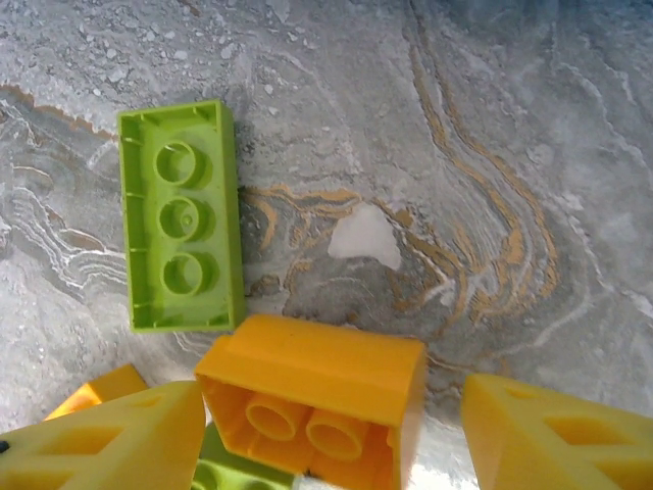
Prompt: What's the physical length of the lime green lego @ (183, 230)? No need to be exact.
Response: about 6 centimetres

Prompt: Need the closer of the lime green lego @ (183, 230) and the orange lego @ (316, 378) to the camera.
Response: the orange lego

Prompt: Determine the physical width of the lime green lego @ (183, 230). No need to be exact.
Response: about 3 centimetres

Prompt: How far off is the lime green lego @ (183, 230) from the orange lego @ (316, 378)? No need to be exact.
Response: about 6 centimetres

